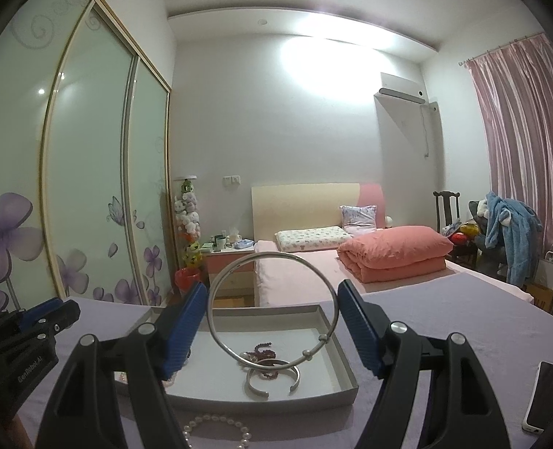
**Compute the norm of the vector from the surface at column 420, row 155 to the open silver cuff located at column 272, row 378. Reply in plain English.**
Measured in 3D, the distance from the surface at column 420, row 155 to the open silver cuff located at column 272, row 378 is 3.02 meters.

**Which one is more distant from the lens: the surface at column 170, row 82 or the open silver cuff located at column 272, row 378? Reply in plain English.**
Given the surface at column 170, row 82 and the open silver cuff located at column 272, row 378, the farther one from the lens is the surface at column 170, row 82.

**How far does the camera sit from the surface at column 414, row 192? Reply in plain English.**
Looking through the camera, the surface at column 414, row 192 is about 2.39 meters away.

**how far apart the surface at column 414, row 192 and the surface at column 319, row 296
Reply in plain English.**
Straight-line distance, the surface at column 414, row 192 to the surface at column 319, row 296: 2.15 meters.

**Which one is more distant from the lens: the surface at column 319, row 296 or the surface at column 420, row 155? Reply in plain English.**
Between the surface at column 319, row 296 and the surface at column 420, row 155, the object deeper in the scene is the surface at column 420, row 155.

**how far away is the surface at column 172, row 118 from the camera in this shot
Reply in plain English.**
Looking through the camera, the surface at column 172, row 118 is about 2.02 meters away.

